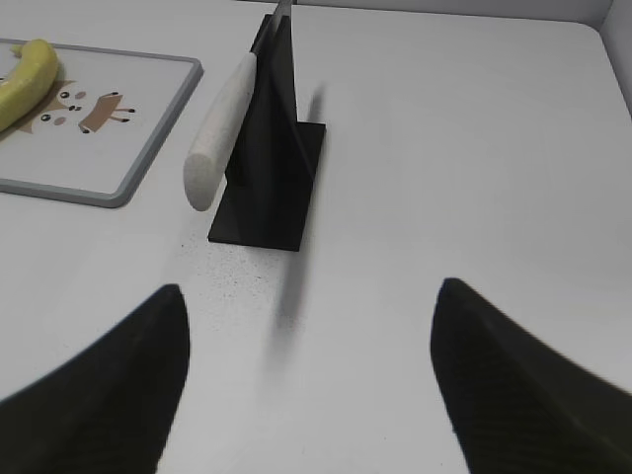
Operator: How far off is the point at 81,186 from whoever took this picture, in meters? Leave out the unit.
Robot: 0.441
Operator: Which has the larger distance to the camera, the point at 72,48 or the point at 337,220?
Robot: point at 72,48
Operator: Estimate depth: the point at 63,276. Answer in meters. Leave out the unit.
Robot: 0.389
Operator: In this picture, how far from the camera is the point at 158,415, in meters? Leave out the unit.
Robot: 0.100
Operator: For the point at 512,239 and the point at 276,389, which is farther from the camera?
Robot: point at 512,239
